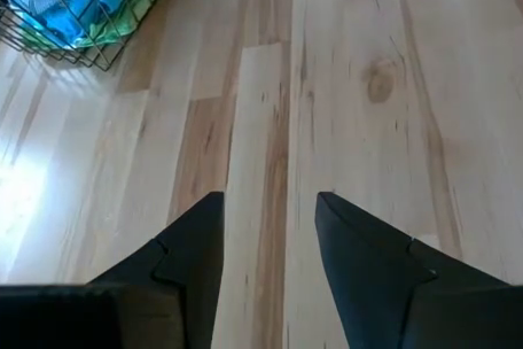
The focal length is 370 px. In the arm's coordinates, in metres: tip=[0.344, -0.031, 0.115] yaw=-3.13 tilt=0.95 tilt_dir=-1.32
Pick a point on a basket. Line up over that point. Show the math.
Basket: pixel (62, 2)
Spot straight below the gripper: (331, 292)
Error right in the image ≈ -0.184 m
Error up in the image ≈ 0.225 m
Image right, in the arm's axes = (cos(yaw), sin(yaw)) = (cos(-3.13), sin(-3.13)) = (-1.000, -0.012)
Image up, in the arm's axes = (-sin(yaw), cos(yaw)) = (0.012, -1.000)
Move = error right × image right + error up × image up = -0.184 × (-1.000, -0.012) + 0.225 × (0.012, -1.000) = (0.187, -0.223) m
Target = tip + move = (0.344, -0.031) + (0.187, -0.223) = (0.531, -0.254) m
Length of the move = √(0.187² + (-0.223)²) = 0.291 m
Already lined up (within 0.02 m)? 0.291 ≥ 0.02, so no
